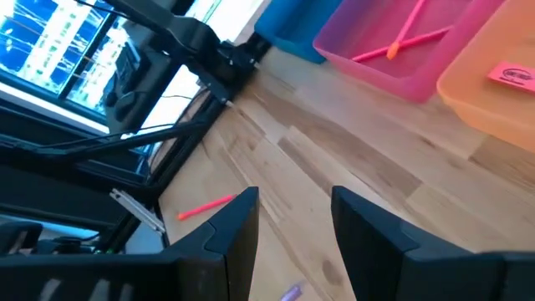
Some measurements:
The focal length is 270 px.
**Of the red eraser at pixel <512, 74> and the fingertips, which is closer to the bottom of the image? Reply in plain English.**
The fingertips are closer to the bottom edge than the red eraser at pixel <512, 74>.

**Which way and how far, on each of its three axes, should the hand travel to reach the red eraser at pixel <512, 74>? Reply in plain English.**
Should be 239 mm to the right, 32 mm up and 196 mm forward.

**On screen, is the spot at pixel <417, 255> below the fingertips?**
Yes.

